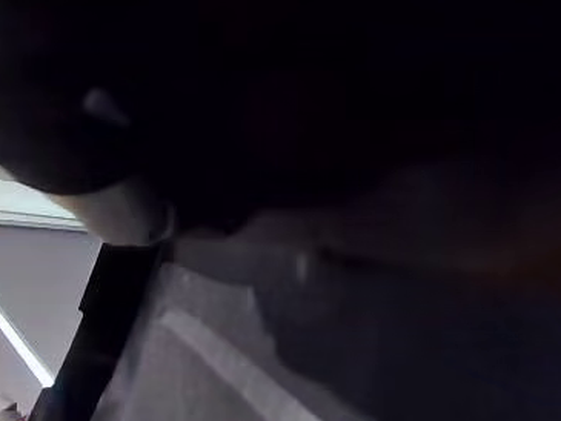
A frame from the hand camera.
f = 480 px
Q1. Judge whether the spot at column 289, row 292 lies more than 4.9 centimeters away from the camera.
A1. Yes

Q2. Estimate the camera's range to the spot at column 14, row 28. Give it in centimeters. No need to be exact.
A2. Approximately 7 centimeters.

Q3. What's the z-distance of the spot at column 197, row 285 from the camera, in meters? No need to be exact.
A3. The spot at column 197, row 285 sits about 0.15 meters away.

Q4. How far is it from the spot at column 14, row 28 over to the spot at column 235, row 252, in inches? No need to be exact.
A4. My estimate is 3 inches.

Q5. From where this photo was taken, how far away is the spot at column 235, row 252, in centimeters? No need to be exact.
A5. 13 centimeters or so.

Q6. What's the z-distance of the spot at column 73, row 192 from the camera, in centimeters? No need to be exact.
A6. It's roughly 10 centimeters from the lens.

